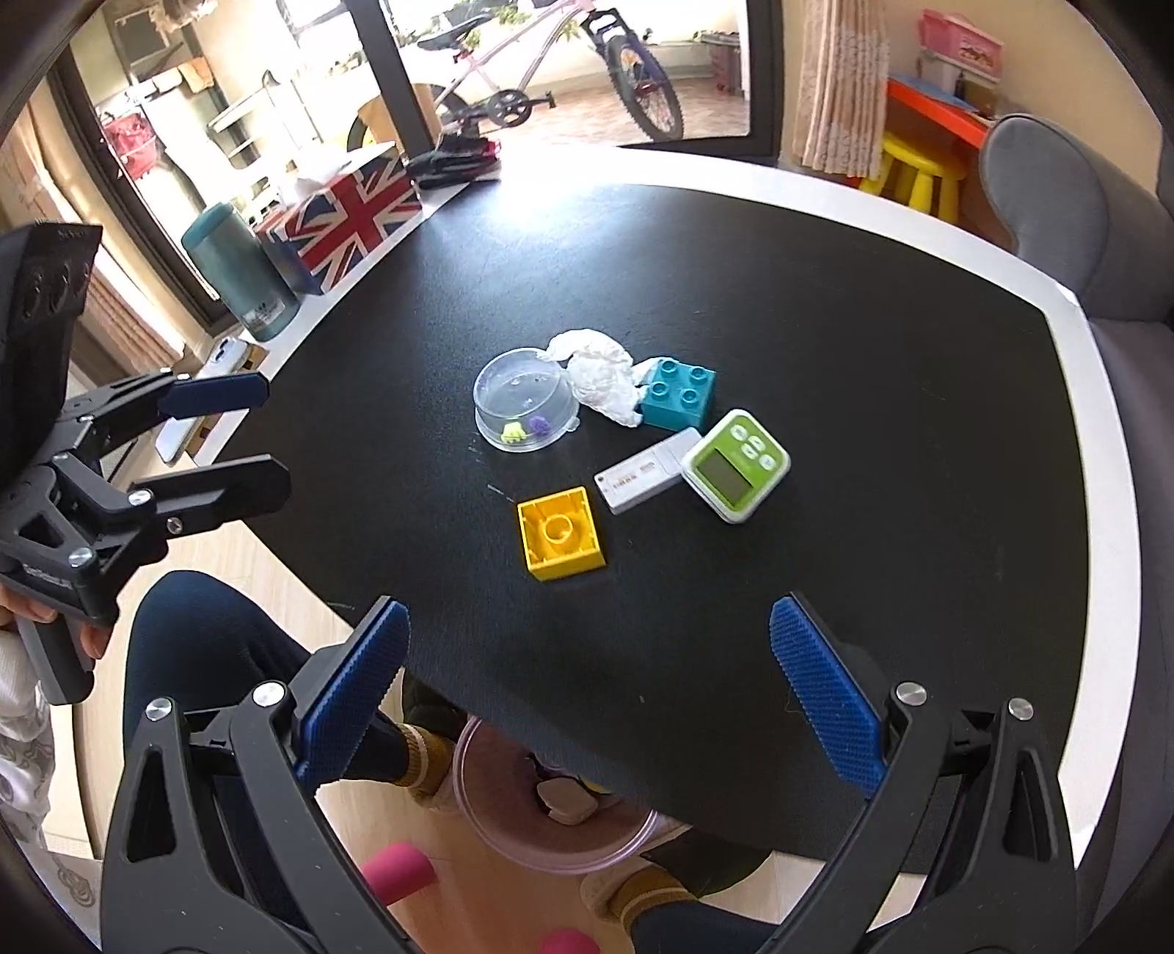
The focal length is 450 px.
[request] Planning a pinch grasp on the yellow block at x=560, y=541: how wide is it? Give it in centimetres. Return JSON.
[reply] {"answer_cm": 3}
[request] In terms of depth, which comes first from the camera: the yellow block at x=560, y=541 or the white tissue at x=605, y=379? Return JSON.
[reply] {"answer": "yellow block"}
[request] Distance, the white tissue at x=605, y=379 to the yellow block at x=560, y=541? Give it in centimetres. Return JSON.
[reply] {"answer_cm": 9}
